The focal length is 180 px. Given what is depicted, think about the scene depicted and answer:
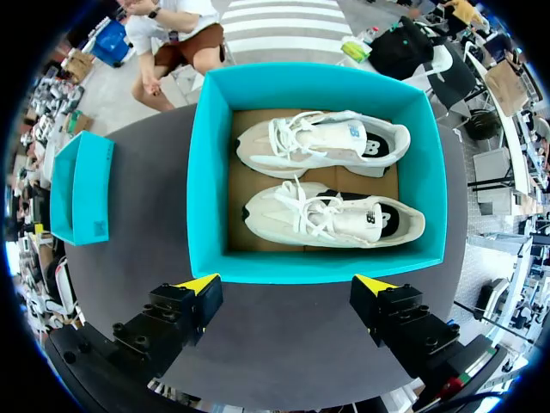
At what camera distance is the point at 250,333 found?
34.1 centimetres

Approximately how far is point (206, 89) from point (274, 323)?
452 mm

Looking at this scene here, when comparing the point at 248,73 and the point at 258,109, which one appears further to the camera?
the point at 258,109

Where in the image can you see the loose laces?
(300, 207)

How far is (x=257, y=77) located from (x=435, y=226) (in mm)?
372

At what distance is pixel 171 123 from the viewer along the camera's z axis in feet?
1.092

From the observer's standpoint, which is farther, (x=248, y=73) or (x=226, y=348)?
(x=226, y=348)

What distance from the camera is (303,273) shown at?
21.4 centimetres

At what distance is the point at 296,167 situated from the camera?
0.277 m

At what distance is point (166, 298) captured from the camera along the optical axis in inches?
2.49

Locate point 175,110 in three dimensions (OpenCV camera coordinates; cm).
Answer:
(-27.4, -24.9, 33.3)

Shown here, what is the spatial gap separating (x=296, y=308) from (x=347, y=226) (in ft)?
0.718

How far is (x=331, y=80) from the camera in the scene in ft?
0.747

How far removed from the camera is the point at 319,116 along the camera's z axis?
234 mm

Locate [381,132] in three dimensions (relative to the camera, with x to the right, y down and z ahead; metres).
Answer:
(0.166, -0.139, 0.263)

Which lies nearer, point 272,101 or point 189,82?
point 272,101

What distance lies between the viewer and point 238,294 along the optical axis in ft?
1.114

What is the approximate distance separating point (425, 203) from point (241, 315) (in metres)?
0.427
